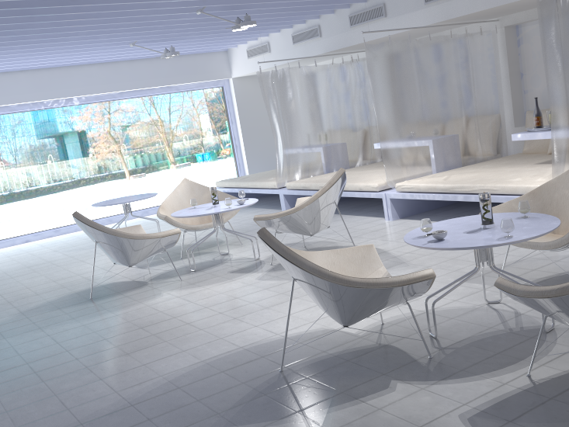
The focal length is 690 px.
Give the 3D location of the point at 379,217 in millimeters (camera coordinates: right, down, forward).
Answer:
(1060, 47, 7594)

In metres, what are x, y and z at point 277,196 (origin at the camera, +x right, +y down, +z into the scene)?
(-0.11, -0.28, 11.16)

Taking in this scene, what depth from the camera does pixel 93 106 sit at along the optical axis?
1247 cm

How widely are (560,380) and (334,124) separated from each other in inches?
276

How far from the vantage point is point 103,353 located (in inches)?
172

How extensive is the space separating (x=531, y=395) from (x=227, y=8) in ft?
19.0

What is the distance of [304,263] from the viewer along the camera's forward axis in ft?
10.7

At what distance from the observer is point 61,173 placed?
1224 centimetres

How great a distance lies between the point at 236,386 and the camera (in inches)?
136

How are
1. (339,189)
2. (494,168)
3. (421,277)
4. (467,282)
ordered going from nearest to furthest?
(421,277)
(467,282)
(339,189)
(494,168)

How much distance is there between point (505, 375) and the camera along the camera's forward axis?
3.02 m

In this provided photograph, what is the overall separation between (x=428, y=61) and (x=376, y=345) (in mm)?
4619

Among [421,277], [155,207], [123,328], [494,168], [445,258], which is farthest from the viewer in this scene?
[155,207]

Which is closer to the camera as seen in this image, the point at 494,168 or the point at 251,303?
the point at 251,303

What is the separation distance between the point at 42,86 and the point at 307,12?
13.6ft

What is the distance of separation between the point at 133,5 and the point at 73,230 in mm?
5018

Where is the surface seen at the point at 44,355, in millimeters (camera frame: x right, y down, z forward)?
(-1560, 924, 4563)

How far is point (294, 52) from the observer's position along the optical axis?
33.0ft

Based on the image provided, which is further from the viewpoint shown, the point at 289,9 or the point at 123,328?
the point at 289,9

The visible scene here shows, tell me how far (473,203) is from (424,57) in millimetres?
1689

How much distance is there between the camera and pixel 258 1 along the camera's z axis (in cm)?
730

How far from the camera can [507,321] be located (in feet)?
12.1

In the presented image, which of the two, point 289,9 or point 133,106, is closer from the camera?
point 289,9
